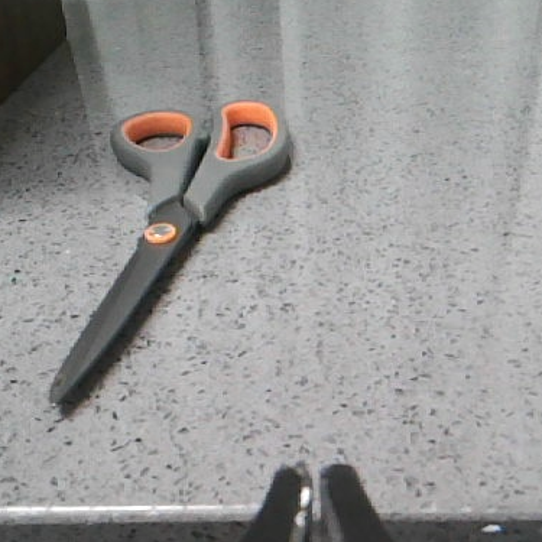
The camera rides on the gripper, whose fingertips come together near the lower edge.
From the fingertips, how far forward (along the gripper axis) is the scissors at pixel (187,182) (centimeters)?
I'd say 18.4cm.

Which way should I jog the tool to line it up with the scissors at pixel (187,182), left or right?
Left, judging by the image.

